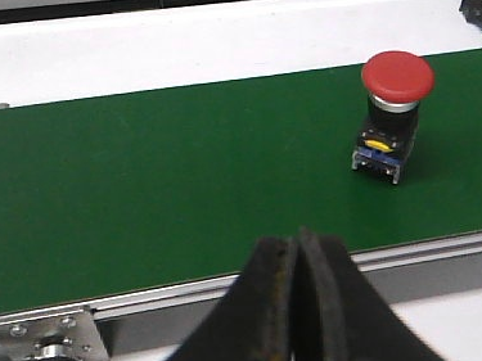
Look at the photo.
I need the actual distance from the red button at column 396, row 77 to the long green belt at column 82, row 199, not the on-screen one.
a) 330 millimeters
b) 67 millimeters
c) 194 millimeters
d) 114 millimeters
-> c
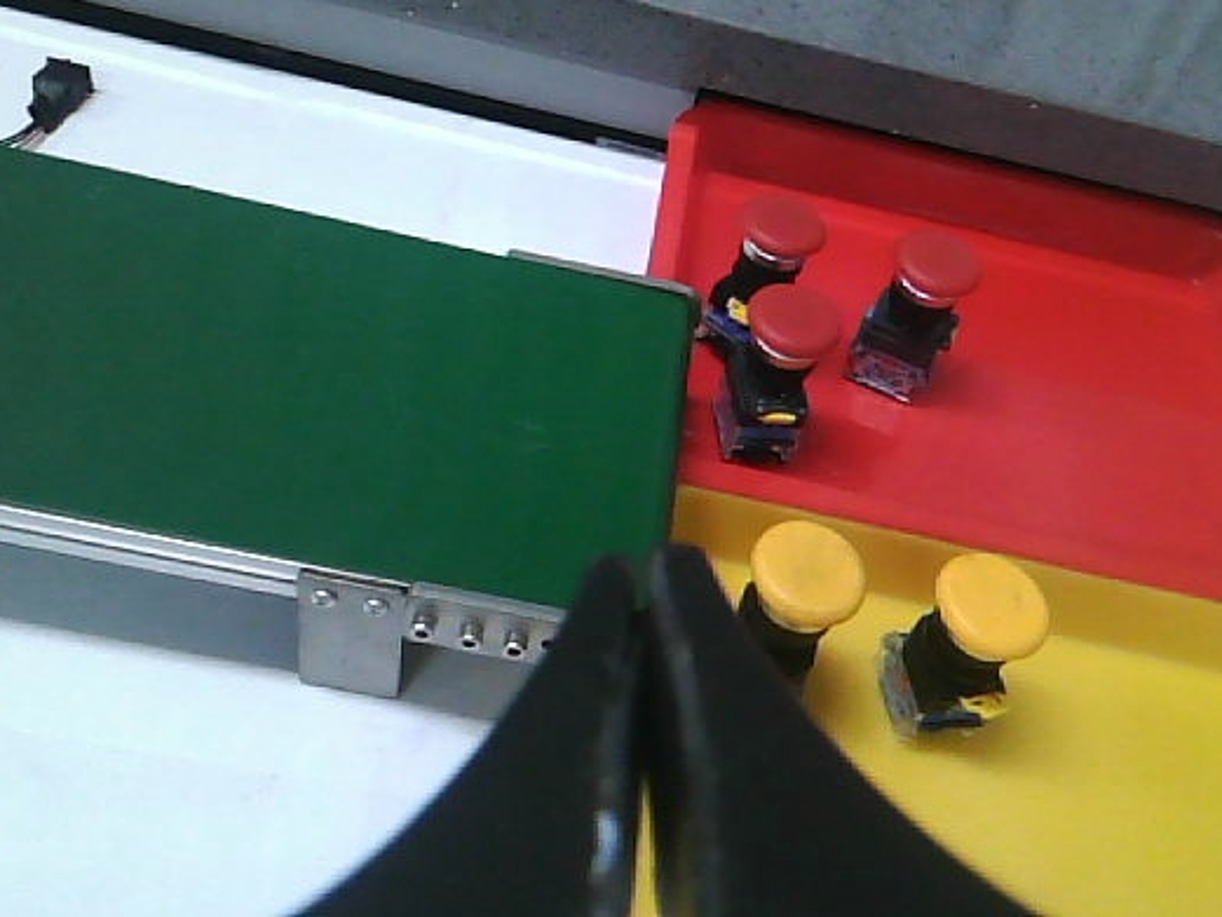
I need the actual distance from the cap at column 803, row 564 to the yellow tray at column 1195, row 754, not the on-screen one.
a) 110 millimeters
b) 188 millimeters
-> b
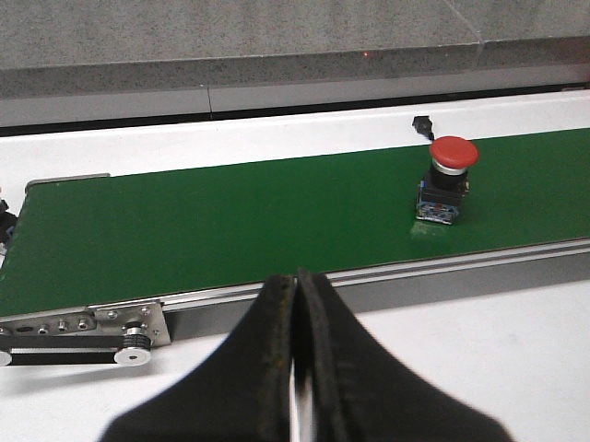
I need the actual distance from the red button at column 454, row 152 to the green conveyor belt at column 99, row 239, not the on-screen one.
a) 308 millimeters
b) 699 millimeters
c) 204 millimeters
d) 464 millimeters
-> a
